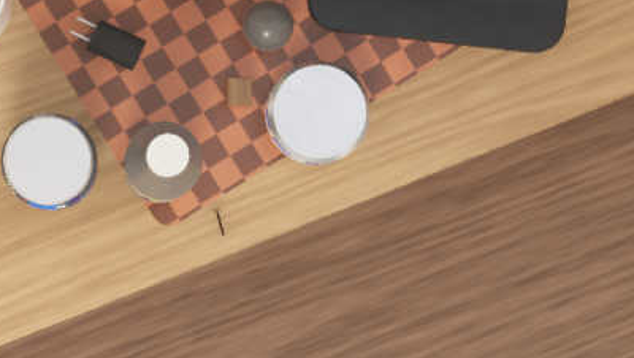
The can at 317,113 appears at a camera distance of 1.51 metres.
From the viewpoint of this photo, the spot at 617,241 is 2.20 metres away.
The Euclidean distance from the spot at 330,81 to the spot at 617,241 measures 0.79 metres.
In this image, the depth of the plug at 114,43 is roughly 1.50 metres.
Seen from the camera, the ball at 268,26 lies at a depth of 1.50 metres.
